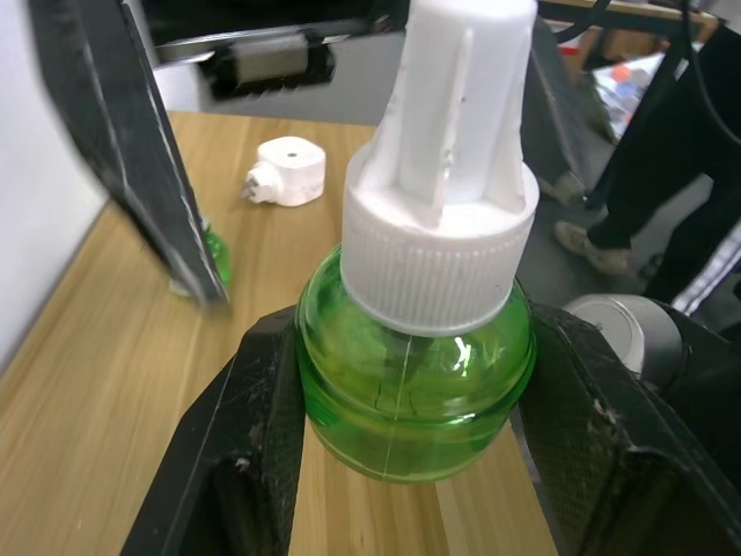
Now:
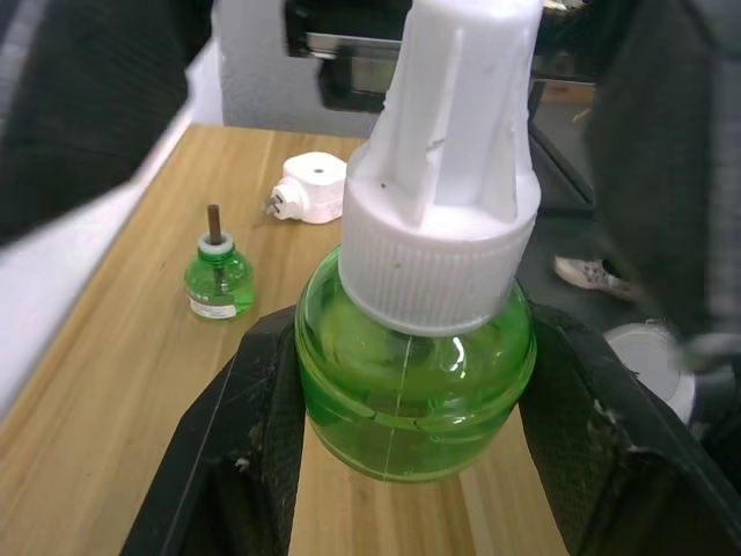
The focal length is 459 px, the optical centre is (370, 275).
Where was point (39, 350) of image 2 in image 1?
[24, 329]
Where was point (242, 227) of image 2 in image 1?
[218, 210]
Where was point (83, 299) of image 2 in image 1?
[65, 281]
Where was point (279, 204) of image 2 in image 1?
[254, 188]
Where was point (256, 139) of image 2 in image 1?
[232, 125]
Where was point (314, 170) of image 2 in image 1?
[288, 154]
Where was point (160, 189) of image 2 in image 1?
hidden
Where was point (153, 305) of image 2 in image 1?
[133, 285]
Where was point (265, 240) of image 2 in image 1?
[241, 222]
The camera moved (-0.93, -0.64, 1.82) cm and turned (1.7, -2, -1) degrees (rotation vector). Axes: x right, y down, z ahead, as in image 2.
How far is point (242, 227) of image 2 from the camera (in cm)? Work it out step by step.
Same point in image 1: (218, 210)
Lens distortion: small
With the camera's turn undone = (218, 210) rotated by (-1.7, 2, 1) degrees = (237, 222)
Parallax in x = 237 - 242 = -5 px, too small to triangulate
Depth ≈ 38.3 cm
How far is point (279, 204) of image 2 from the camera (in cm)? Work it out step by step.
Same point in image 1: (254, 188)
Lens distortion: small
With the camera's turn undone = (254, 188) rotated by (-1.7, 2, 1) degrees = (273, 201)
Parallax in x = 273 - 279 = -6 px, too small to triangulate
Depth ≈ 38.3 cm
